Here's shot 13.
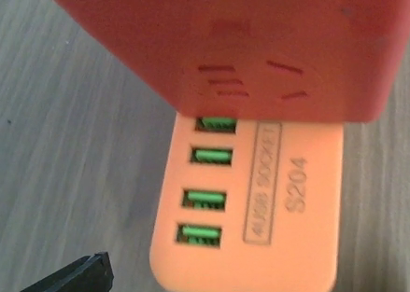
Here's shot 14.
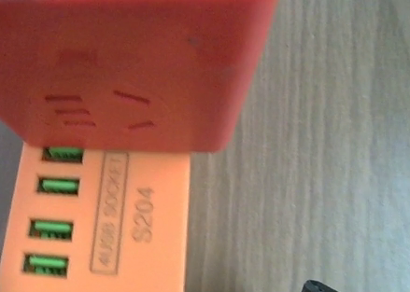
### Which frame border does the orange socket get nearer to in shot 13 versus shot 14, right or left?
Right.

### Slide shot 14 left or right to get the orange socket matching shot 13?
Right.

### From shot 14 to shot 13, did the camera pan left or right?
Left.

